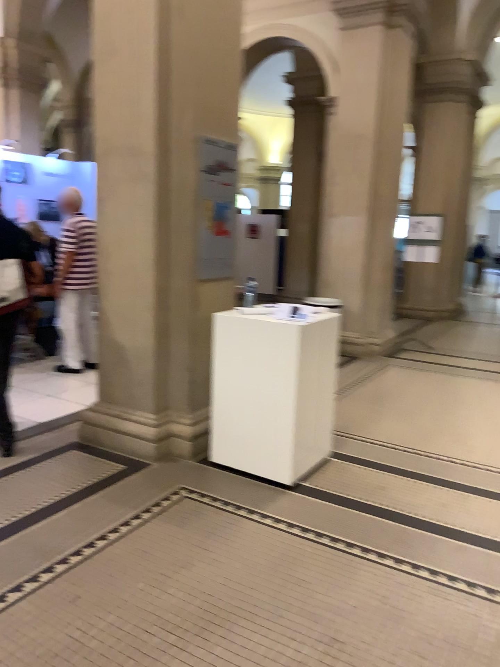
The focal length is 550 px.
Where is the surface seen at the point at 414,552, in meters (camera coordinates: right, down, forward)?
(0.79, 1.07, 2.68)

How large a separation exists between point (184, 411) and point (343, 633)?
1890mm

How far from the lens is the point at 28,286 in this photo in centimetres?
362

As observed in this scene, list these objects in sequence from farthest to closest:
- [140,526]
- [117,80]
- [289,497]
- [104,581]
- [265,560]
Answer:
[117,80]
[289,497]
[140,526]
[265,560]
[104,581]

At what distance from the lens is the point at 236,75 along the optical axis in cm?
375

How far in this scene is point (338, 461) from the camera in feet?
12.2

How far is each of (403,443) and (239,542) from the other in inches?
71.8

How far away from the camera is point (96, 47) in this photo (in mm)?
3531

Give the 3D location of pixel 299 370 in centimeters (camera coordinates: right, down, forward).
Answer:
(28, 22, 319)

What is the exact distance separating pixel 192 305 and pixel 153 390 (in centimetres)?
63

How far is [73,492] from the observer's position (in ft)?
10.4

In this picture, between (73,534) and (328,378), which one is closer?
(73,534)

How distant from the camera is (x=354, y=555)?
264 centimetres

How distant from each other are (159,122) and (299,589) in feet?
8.92

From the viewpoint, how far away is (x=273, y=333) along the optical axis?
3203 millimetres

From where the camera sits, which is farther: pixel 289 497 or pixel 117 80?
pixel 117 80

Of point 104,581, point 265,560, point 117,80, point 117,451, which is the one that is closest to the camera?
point 104,581

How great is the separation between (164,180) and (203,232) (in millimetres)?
420

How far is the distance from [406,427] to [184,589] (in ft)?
8.49

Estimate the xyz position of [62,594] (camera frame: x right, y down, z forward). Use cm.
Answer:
(-78, 108, 229)

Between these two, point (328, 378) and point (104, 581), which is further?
point (328, 378)

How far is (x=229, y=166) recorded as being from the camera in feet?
12.2

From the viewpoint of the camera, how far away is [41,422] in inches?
159
